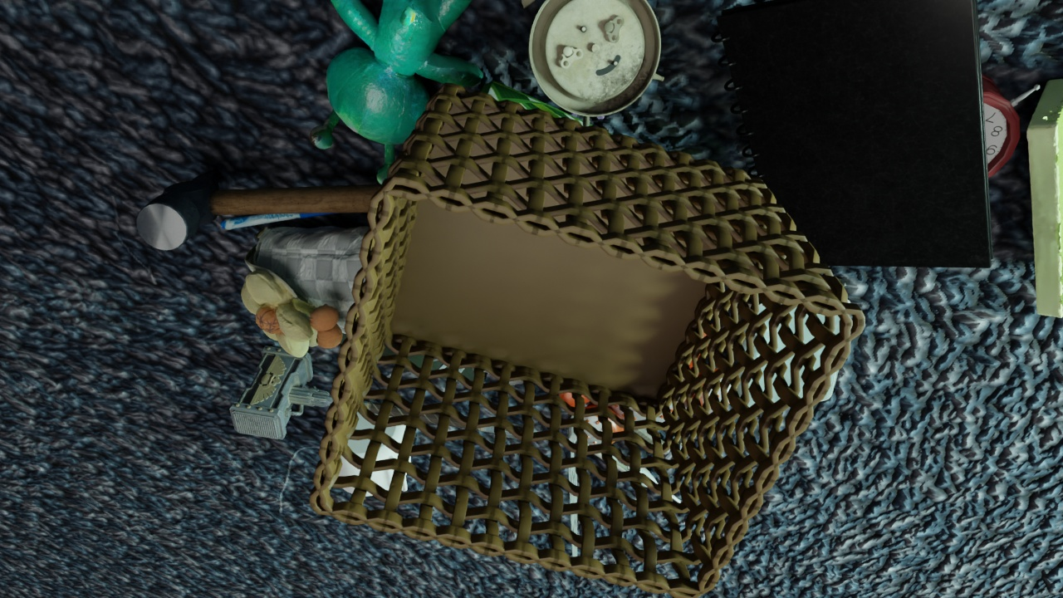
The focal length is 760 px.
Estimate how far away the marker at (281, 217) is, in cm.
72.7
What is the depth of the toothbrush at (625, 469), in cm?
90.7
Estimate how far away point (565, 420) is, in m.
0.784
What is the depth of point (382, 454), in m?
0.844
